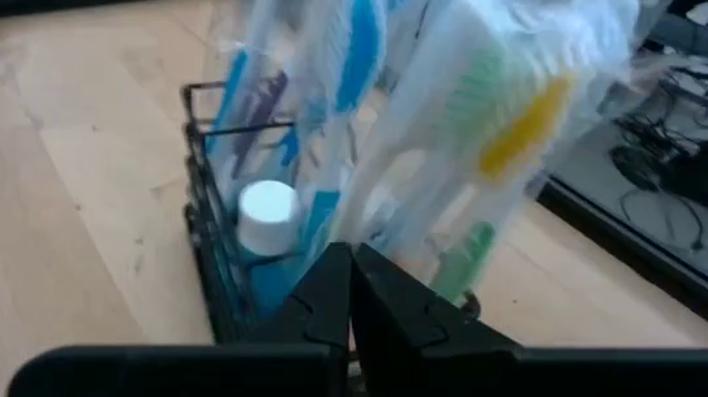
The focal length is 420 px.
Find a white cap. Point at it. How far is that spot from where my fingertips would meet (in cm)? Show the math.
Where the fingertips would meet: at (346, 258), depth: about 10.9 cm
White cap: at (267, 206), depth: about 15.4 cm
Forward = object depth - fingertip depth = 15.4 - 10.9 = 4.5 cm
Right of the fingertips: about -2.4 cm
Down from the fingertips: about -1.1 cm
Straight-line distance = sqrt(forward^2 + right^2 + down^2) = sqrt(4.5^2 + (-2.4)^2 + (-1.1)^2) = 5.2 cm
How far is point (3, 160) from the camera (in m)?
0.281
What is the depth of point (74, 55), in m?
0.382
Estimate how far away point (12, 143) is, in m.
0.294
